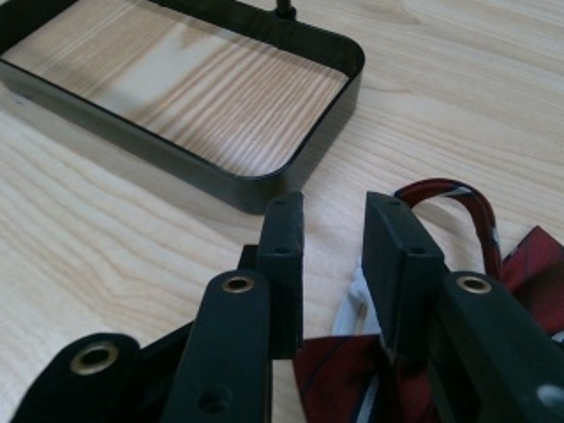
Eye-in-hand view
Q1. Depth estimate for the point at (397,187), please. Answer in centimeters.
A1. 17.9

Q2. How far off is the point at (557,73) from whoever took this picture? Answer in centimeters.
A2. 21.0

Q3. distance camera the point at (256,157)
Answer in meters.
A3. 0.184

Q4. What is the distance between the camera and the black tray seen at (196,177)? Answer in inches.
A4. 6.8

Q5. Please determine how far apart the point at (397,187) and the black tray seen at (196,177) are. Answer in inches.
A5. 3.7

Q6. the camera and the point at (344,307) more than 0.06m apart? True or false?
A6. True

